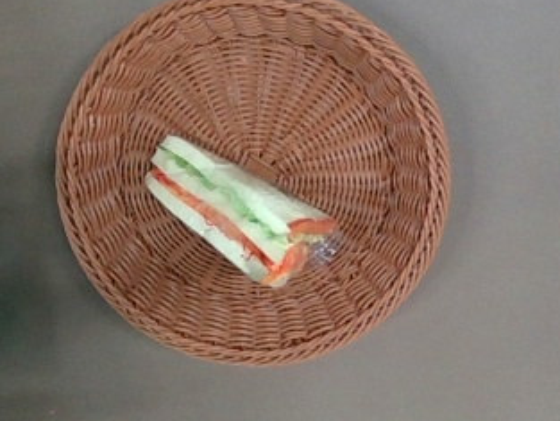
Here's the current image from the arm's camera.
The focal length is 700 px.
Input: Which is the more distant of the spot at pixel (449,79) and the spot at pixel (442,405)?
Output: The spot at pixel (442,405)
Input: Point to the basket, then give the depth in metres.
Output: (356,99), 0.540 m
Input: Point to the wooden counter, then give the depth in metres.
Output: This photo doesn't show any wooden counter.
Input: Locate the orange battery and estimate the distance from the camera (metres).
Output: I can't find the orange battery in this picture.
